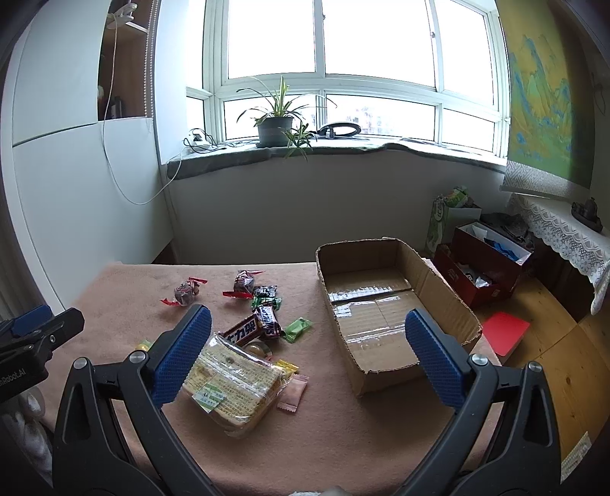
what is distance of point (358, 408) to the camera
Roughly 208 mm

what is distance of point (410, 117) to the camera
Roughly 1411 mm

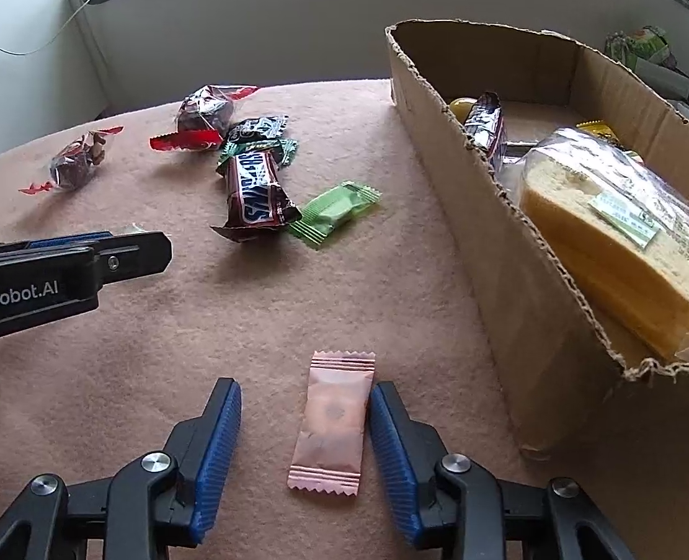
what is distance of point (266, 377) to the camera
Roughly 133 mm

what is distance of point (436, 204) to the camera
Roughly 189 mm

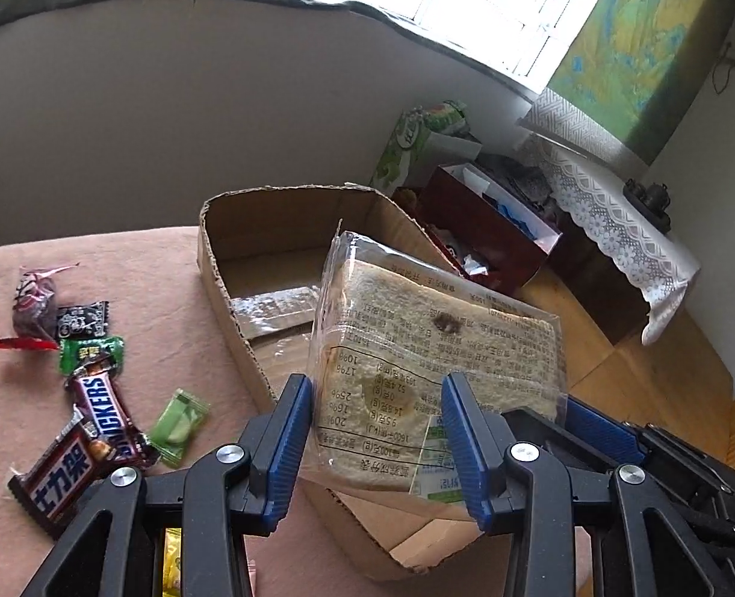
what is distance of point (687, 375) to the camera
Roughly 1081 mm

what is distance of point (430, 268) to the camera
Roughly 142 mm

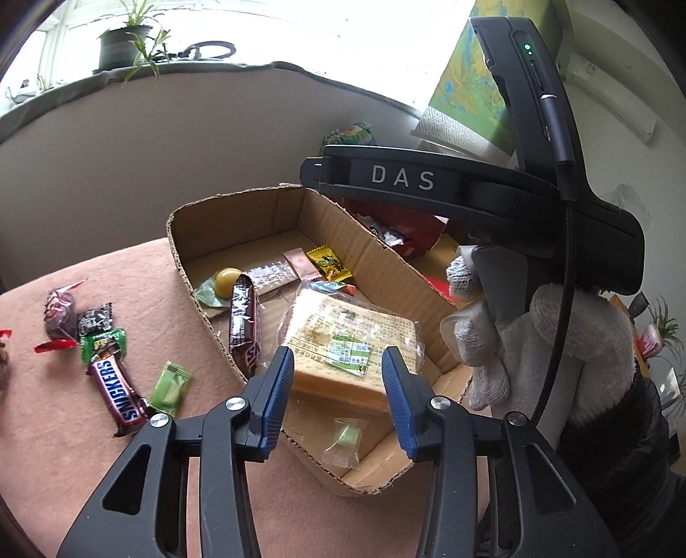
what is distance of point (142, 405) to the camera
Roughly 130 mm

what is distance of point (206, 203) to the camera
Roughly 218 mm

